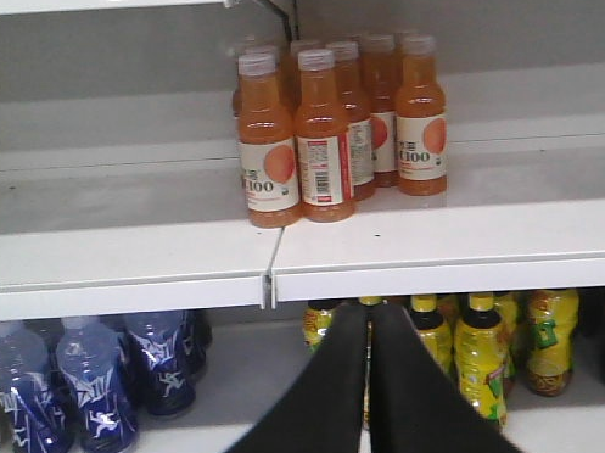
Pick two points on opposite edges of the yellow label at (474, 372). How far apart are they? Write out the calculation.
True span ≈ 5.3 cm
Edges: (458, 372), (502, 372)
Span in pixels = 502 − 458 = 44 px
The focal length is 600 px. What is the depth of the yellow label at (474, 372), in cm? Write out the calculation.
Distance = focal length × true span / span in pixels = 600 × 5.3 / 44 = 72.3 cm
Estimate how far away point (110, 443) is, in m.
0.767
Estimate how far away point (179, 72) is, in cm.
87.9
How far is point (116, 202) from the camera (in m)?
0.815
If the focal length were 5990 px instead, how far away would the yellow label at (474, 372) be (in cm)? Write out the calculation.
Distance = focal length × true span / span in pixels = 5990 × 5.3 / 44 = 721.5 cm
